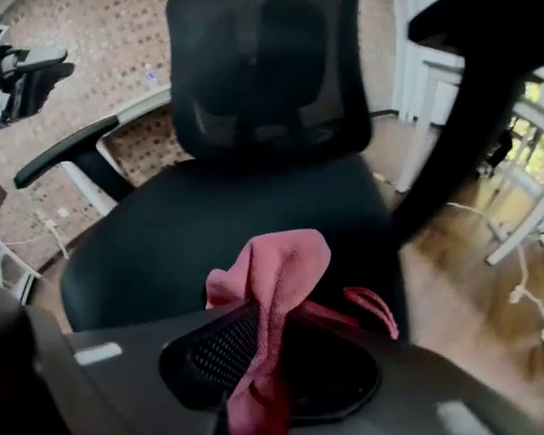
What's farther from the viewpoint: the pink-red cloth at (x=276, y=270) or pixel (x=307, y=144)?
Pixel (x=307, y=144)
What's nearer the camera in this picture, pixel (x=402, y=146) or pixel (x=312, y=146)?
Pixel (x=312, y=146)
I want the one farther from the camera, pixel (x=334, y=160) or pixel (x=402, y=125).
Pixel (x=402, y=125)
